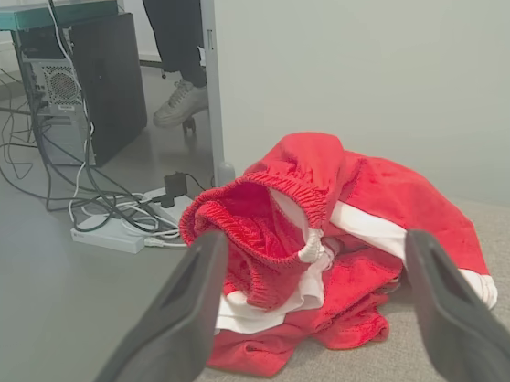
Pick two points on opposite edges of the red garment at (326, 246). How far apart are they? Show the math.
True size ≈ 15.4 cm
Edges: (290, 134), (358, 345)
Apparent size = √((358 − 290)² + (345 − 134)²) = 222 px
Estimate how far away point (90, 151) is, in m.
1.51
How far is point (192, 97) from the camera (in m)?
1.78
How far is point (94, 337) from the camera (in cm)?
85.6
